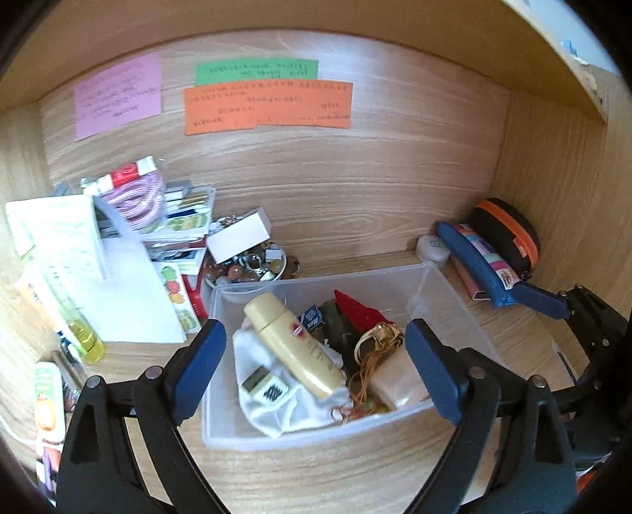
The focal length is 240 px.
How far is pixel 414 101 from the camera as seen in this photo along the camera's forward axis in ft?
0.887

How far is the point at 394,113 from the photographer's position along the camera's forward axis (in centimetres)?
27.9

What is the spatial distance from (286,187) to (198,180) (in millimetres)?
119

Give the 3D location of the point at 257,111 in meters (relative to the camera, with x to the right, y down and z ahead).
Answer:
(-0.070, -0.173, 0.246)

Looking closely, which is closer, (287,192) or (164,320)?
(164,320)

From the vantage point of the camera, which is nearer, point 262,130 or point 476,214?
point 262,130

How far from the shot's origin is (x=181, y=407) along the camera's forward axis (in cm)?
6.2

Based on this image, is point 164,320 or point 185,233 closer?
point 185,233

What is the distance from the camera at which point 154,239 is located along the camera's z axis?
19.5 centimetres

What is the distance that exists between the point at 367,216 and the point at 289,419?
0.989ft

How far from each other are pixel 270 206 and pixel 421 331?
274 millimetres

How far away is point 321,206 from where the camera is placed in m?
0.344

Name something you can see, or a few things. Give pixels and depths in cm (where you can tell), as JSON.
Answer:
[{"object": "clear plastic storage bin", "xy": [431, 285]}, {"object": "yellow lotion bottle", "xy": [293, 344], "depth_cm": 18.2}]

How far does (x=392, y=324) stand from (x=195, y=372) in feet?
0.611

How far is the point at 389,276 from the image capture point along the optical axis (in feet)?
0.893

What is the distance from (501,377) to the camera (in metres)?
0.061

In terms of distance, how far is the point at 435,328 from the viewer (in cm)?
26.9

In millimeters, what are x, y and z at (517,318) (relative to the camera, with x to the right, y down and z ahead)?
(337, 102, 292)
